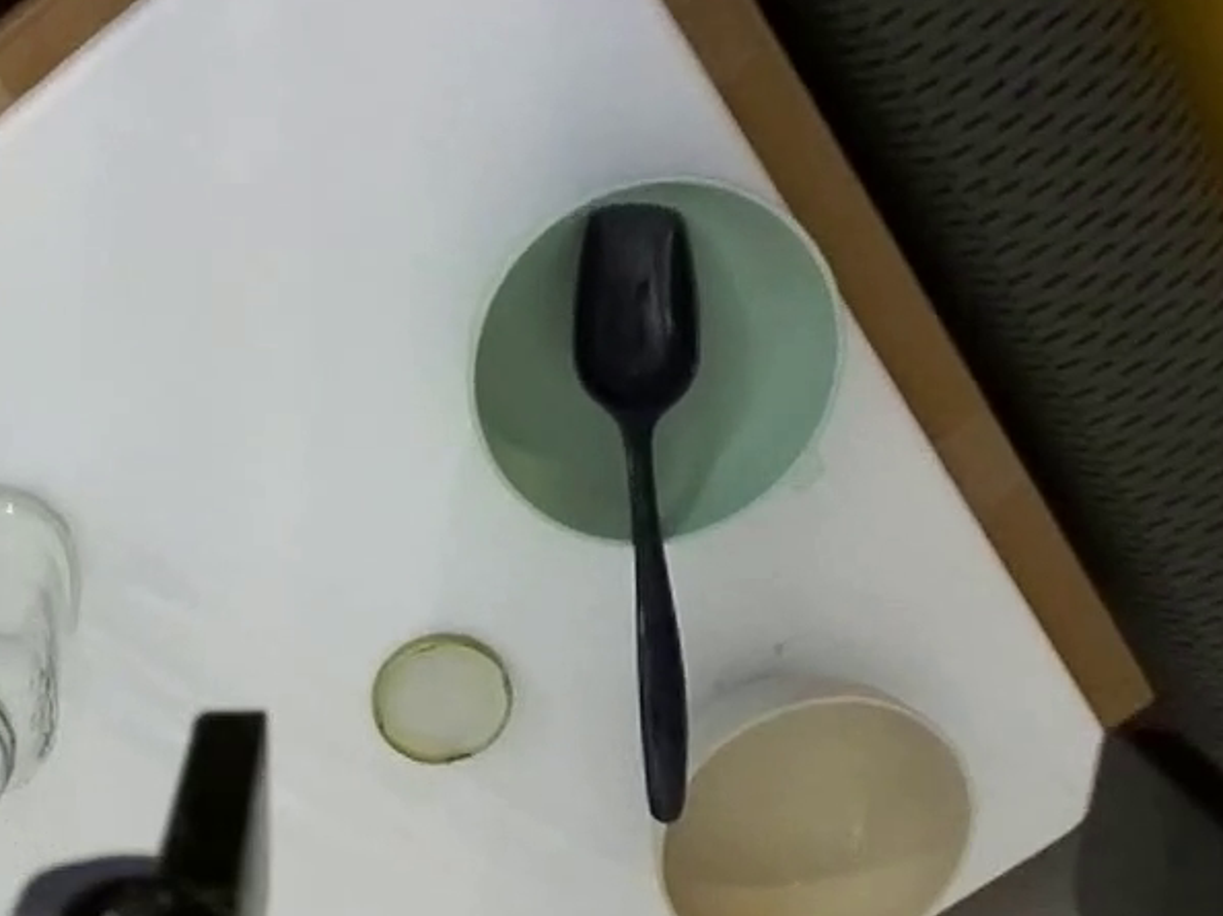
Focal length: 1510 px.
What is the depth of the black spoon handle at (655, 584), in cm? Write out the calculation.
Actual size ≈ 15.6 cm
Endpoints: (645, 432), (671, 820)
Size in the image = √((671 − 645)² + (820 − 432)²) = 389 px
Depth = focal length × actual size / size in the image = 1510 × 15.6 / 389 = 60.6 cm
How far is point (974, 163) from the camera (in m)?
0.704
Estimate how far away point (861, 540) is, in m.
0.707
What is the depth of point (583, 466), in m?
0.619
